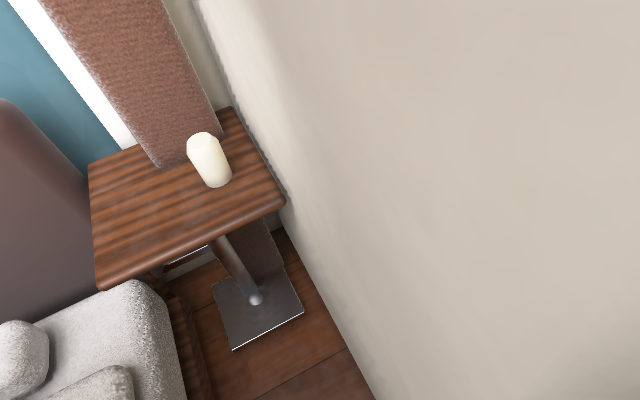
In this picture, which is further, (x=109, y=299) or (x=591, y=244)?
(x=109, y=299)

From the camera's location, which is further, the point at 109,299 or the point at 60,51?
the point at 109,299

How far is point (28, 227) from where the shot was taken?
980 mm

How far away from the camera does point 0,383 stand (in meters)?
0.902

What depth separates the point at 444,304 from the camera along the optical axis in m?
0.256

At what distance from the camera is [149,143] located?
92.0cm

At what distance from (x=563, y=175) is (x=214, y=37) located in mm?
876

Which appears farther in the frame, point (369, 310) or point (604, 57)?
point (369, 310)

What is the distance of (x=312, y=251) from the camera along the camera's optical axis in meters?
0.964

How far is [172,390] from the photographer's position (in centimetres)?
103.8

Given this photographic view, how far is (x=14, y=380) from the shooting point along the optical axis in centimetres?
91.8

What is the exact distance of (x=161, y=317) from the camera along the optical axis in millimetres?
1212

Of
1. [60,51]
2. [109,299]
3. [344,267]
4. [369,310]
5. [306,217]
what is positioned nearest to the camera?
[369,310]

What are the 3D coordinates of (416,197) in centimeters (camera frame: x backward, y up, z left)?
(-22.0, 0.1, -5.6)

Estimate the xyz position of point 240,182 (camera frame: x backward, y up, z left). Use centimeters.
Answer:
(-90.2, 4.2, 19.0)

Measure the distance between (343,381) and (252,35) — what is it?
1159 mm

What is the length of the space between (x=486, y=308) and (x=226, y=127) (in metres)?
0.952

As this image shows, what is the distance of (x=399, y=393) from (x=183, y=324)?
912 millimetres

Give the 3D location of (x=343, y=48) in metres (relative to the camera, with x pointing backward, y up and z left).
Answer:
(-0.222, 0.089, -0.014)

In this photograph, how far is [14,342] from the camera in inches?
37.36

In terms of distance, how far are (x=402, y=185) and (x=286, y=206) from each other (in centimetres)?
86.6

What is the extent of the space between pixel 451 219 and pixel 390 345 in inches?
15.04

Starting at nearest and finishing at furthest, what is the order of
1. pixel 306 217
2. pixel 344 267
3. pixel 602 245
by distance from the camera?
pixel 602 245, pixel 344 267, pixel 306 217
